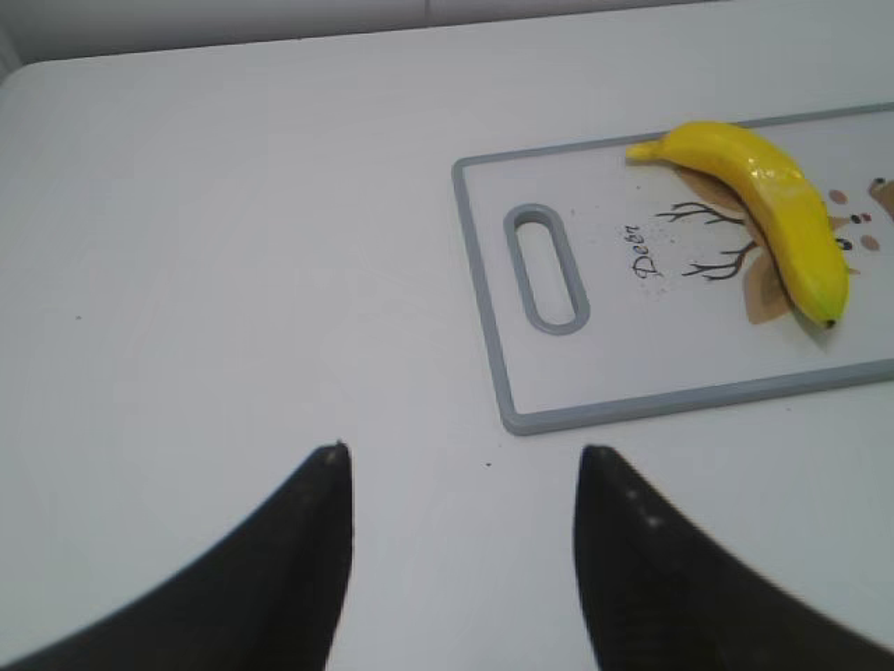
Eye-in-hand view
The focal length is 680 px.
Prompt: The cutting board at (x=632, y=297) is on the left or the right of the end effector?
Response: Right

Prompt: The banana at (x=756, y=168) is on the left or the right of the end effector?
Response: Right

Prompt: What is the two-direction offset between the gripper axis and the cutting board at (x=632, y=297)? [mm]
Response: Right: 112 mm, down: 70 mm

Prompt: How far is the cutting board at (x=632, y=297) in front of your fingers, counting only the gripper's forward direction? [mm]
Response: 313 mm

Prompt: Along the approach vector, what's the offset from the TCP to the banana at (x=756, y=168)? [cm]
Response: 36.3 cm

